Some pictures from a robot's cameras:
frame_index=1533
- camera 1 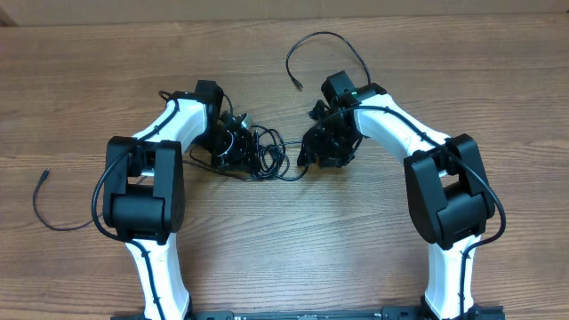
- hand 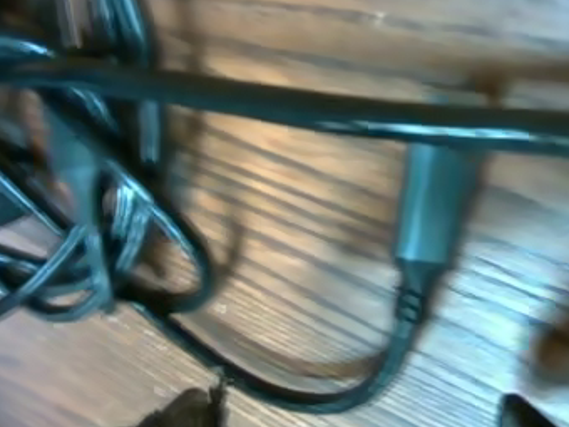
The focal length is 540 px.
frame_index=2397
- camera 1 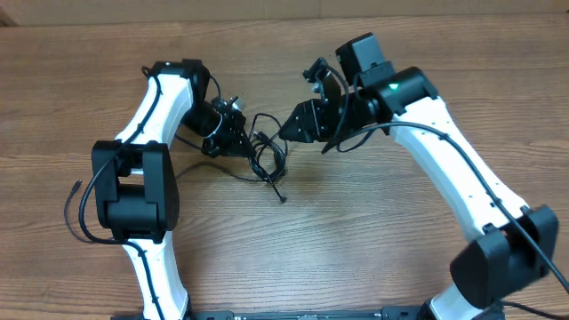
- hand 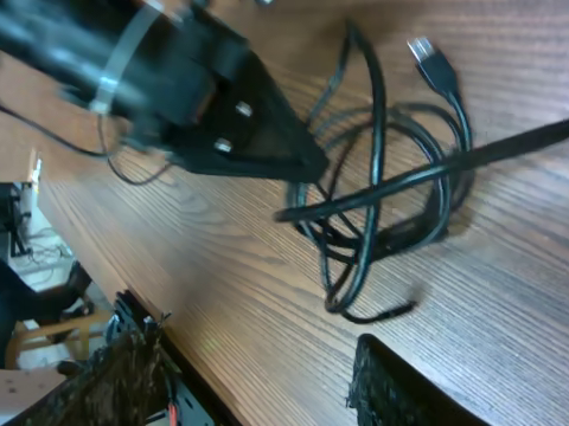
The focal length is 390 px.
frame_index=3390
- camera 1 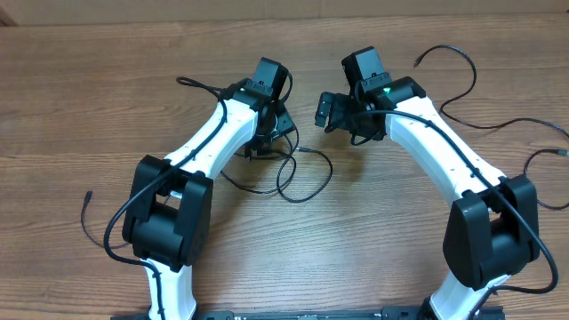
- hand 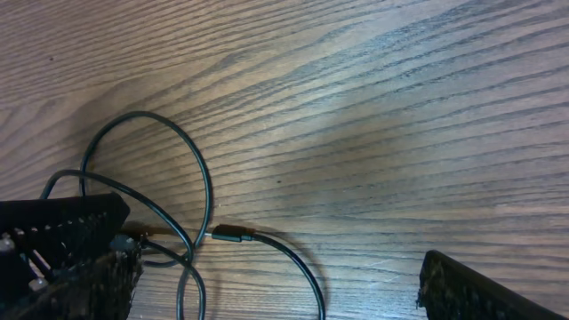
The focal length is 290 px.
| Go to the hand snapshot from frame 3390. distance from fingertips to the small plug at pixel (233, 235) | 0.126 metres. |
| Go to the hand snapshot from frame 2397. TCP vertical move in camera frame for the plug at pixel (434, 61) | Up. |
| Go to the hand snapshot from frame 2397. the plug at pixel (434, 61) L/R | Right. |
